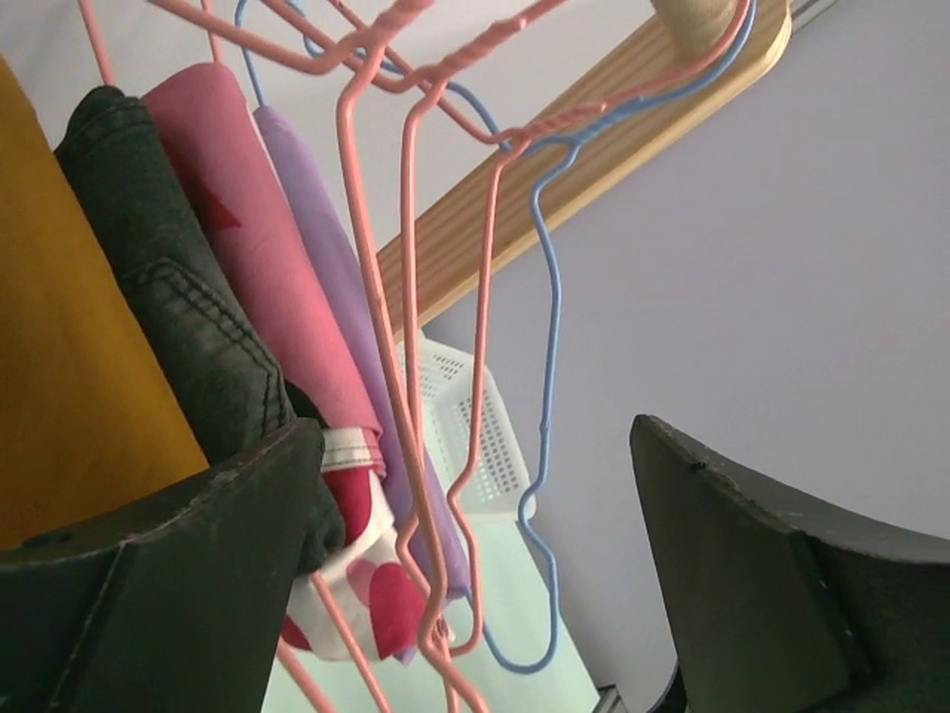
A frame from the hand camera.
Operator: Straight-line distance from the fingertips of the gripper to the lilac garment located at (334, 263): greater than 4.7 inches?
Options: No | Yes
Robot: Yes
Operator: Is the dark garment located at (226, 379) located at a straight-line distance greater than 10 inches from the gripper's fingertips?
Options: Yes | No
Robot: No
